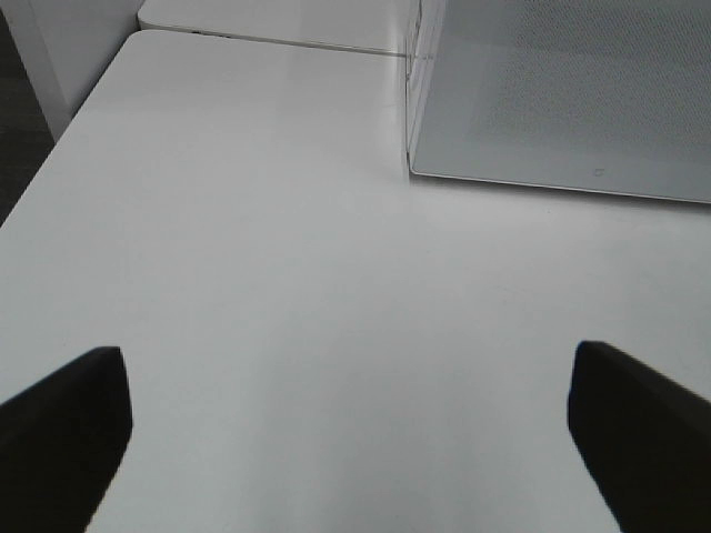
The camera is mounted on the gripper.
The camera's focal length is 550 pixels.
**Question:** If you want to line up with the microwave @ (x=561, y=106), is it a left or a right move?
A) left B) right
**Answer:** B

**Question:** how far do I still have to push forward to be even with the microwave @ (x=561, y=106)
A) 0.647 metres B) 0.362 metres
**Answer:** B

